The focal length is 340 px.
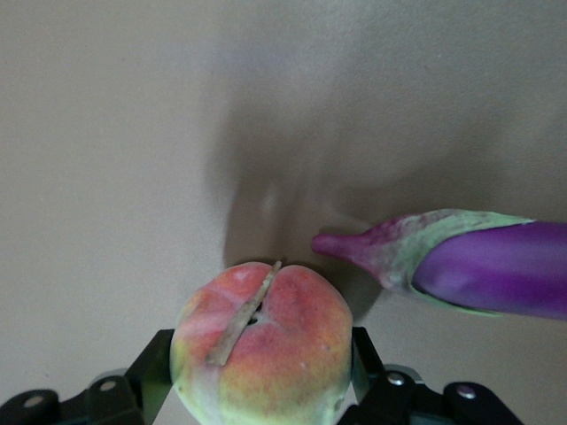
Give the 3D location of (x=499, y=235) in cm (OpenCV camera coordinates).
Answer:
(7.4, 0.8, 11.8)

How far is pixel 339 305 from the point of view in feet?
0.467

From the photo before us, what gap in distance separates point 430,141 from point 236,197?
0.287 feet

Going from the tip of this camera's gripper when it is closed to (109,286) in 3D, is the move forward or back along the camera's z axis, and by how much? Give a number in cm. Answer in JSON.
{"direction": "forward", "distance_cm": 4.2}

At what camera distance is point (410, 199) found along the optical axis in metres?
0.145

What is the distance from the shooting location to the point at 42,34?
15.2cm

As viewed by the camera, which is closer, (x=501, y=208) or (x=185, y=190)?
(x=501, y=208)

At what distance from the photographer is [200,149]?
0.157 m

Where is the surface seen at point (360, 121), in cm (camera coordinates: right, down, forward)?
(3.0, -3.7, 13.7)

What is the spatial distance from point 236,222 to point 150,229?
50 millimetres

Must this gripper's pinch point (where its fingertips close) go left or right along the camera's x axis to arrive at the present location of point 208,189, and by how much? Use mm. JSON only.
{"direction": "left", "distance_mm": 26}

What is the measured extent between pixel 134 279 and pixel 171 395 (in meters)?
0.078

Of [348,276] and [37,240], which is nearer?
[348,276]

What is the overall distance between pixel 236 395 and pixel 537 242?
11.2 centimetres

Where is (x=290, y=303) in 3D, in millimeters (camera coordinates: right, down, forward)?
(2, 35, 135)

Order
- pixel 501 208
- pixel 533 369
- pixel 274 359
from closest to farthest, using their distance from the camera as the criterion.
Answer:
pixel 274 359 → pixel 501 208 → pixel 533 369

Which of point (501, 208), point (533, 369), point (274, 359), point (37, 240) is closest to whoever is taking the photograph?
point (274, 359)

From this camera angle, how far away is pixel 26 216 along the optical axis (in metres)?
0.198

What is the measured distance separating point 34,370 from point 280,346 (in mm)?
246

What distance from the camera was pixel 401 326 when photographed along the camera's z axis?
168 mm

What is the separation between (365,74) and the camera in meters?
0.130

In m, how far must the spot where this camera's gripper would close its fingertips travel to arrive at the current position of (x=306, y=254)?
0.045

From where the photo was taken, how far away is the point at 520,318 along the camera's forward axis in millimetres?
153

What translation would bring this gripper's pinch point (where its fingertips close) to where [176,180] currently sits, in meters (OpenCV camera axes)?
(-0.042, -0.076, 0.002)

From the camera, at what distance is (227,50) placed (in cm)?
13.7

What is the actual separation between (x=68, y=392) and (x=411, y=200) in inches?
11.32

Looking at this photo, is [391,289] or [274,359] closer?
[274,359]
